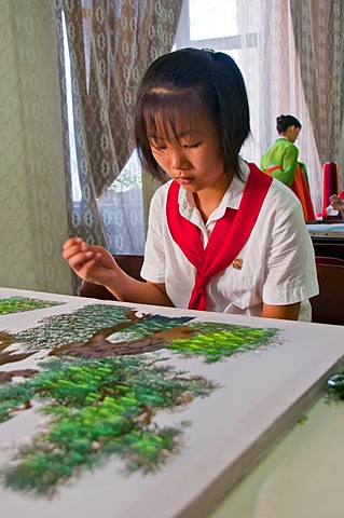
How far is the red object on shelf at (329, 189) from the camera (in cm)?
317.2
